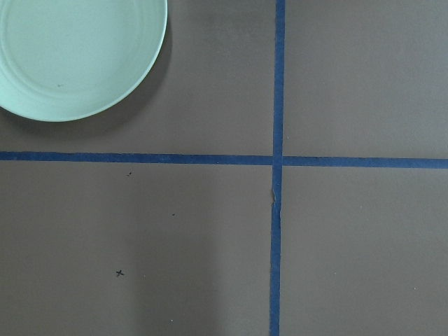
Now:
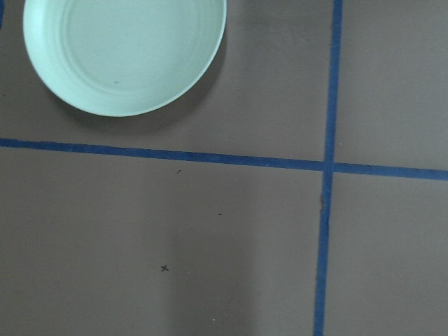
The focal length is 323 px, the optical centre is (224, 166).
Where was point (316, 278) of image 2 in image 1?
[270, 271]
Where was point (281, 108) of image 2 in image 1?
[228, 105]
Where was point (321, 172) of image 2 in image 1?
[271, 166]
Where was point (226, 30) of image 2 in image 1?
[170, 28]
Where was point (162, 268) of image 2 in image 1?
[116, 273]
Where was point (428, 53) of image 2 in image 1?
[368, 45]
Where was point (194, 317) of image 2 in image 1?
[153, 319]
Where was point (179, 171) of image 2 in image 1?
[130, 173]
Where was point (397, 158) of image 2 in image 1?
[343, 149]
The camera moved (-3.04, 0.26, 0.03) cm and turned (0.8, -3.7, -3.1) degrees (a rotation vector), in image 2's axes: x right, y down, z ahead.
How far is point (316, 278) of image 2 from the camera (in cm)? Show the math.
Match in image 1: (270, 271)
Lens distortion: small
Corrected for the turn = (270, 271) rotated by (-0.8, 3.7, 3.1) degrees = (286, 280)
Parallax in x = 286 - 316 = -30 px
Pixels from centre = 286 - 224 = 62 px
Depth = (focal length * move right - pixels from centre * move ahead) / parallax = (323 * (-3.04) - 62 * 0.03) / (-30) = (-981.92 - 1.86) / (-30) = -983.78 / (-30) = 32.8 cm
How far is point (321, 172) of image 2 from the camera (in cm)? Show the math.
Match in image 1: (271, 166)
Lens distortion: small
Corrected for the turn = (271, 166) rotated by (-0.8, 3.7, 3.1) degrees = (292, 174)
Parallax in x = 292 - 321 = -29 px
Pixels from centre = 292 - 224 = 68 px
Depth = (focal length * move right - pixels from centre * move ahead) / parallax = (323 * (-3.04) - 68 * 0.03) / (-29) = (-981.92 - 2.04) / (-29) = -983.96 / (-29) = 33.9 cm
